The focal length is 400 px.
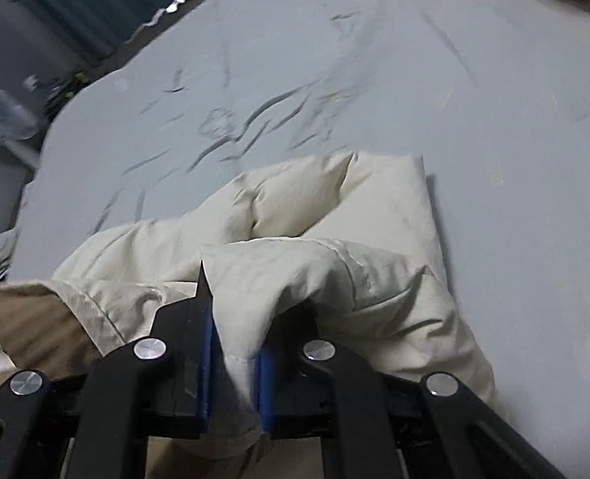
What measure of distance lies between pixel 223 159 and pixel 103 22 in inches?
82.50

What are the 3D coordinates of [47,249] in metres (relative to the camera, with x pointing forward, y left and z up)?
(0.653, 0.461, -0.035)

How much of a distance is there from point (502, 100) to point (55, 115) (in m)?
2.34

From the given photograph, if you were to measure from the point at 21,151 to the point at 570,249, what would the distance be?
2.12 metres

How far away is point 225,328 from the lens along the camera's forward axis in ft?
0.30

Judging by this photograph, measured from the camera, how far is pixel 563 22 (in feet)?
1.15

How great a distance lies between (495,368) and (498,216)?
0.13 meters

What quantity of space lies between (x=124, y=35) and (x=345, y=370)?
2.53m

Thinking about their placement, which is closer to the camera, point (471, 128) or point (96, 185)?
point (471, 128)

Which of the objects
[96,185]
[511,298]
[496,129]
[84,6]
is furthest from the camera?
[84,6]

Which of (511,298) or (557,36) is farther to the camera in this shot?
(557,36)

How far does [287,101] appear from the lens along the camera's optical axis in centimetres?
49.7

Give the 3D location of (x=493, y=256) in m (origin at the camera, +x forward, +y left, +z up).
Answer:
(0.301, -0.163, -0.019)

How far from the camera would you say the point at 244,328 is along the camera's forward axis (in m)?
0.09

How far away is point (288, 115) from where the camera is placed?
0.48 meters

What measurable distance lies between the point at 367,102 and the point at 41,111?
224.0 cm

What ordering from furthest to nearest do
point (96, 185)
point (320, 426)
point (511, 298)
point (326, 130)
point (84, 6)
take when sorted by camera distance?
1. point (84, 6)
2. point (96, 185)
3. point (326, 130)
4. point (511, 298)
5. point (320, 426)

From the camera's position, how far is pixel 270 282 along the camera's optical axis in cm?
9.2

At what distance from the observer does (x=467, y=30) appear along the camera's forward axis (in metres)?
0.41

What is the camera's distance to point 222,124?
1.834ft

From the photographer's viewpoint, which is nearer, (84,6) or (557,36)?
(557,36)

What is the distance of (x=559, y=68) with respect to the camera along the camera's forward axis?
1.097 ft

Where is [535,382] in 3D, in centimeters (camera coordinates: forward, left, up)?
(24.2, -17.7, -11.0)
